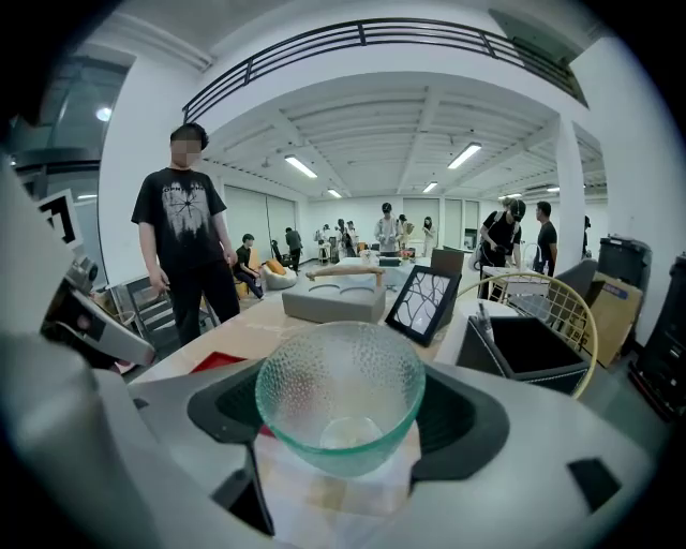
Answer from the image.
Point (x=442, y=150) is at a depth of 96 in.
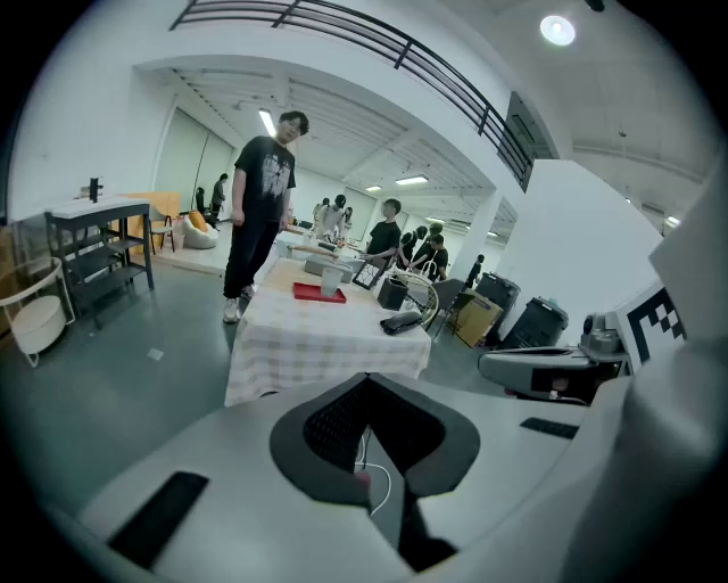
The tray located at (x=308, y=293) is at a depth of 25 in.
